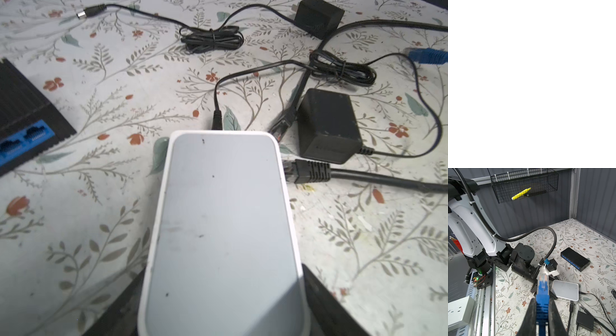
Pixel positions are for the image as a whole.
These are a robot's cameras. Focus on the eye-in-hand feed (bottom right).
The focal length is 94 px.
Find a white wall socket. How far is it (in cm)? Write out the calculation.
Pixel: (455, 312)
Edge pixels: (450, 302), (459, 327)
Span in pixels = √((459 − 450)² + (327 − 302)²) = 27 px
Actual span ≈ 10.1 cm
Depth = focal length × actual span ÷ span in pixels = 94 × 10.1 ÷ 27 = 35.2 cm
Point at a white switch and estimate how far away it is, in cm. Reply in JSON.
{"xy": [565, 290], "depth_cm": 37.5}
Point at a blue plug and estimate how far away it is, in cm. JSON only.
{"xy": [543, 288], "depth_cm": 9.2}
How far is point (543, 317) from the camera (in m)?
0.08
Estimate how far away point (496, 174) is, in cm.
55.8
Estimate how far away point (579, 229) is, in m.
0.73
